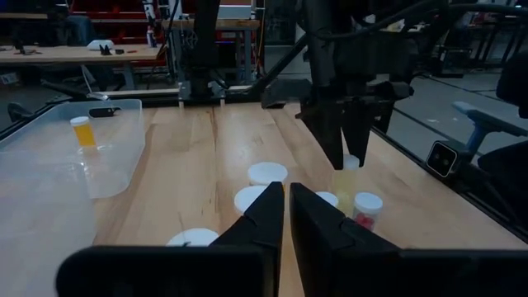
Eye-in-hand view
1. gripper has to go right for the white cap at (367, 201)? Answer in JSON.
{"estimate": true}
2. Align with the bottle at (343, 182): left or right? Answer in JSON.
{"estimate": "right"}
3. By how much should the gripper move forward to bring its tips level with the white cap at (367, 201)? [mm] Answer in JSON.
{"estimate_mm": 136}
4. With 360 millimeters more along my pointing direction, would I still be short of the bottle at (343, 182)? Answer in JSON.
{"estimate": false}
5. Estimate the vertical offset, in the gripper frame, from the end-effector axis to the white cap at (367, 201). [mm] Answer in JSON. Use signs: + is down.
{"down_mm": 83}
